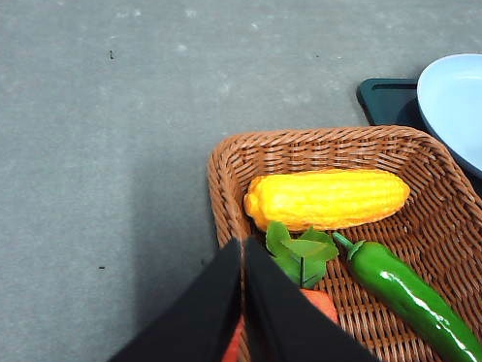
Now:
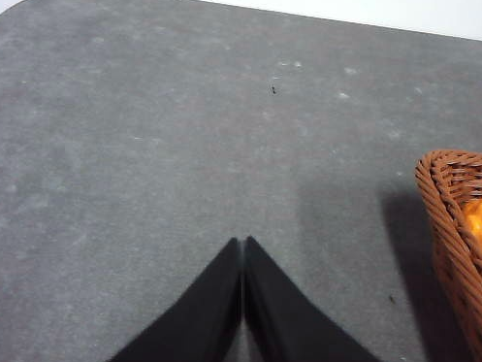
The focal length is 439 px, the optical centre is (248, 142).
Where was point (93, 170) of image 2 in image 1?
out of view
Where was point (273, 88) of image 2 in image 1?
[110, 52]
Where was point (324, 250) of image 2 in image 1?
[152, 231]
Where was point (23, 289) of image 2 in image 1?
out of view
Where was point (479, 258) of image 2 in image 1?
hidden
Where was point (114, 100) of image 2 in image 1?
out of view
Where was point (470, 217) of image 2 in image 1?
[250, 196]
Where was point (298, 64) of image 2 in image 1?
[137, 13]
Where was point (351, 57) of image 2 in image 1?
out of view
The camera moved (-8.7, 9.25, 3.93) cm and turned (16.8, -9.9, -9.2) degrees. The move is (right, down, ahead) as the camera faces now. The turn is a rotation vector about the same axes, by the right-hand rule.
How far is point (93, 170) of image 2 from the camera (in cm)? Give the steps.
Same point in image 1: out of view, so can't triangulate
Depth ≈ 32.8 cm
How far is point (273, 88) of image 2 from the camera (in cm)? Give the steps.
Same point in image 1: (110, 52)
Lens distortion: small
Corrected for the turn = (110, 52) rotated by (-16.8, 9.9, 9.2) degrees = (197, 169)
Disparity in y = 169 − 88 = 81 px
Pixels from centre = 169 − 142 = 27 px
Depth = (focal length × move down − pixels from centre × move ahead) ÷ disparity = (439 × 9.25 − 27 × 3.93) ÷ 81 = (4060.75 − 106.11) ÷ 81 = 3954.64 ÷ 81 = 48.8 cm
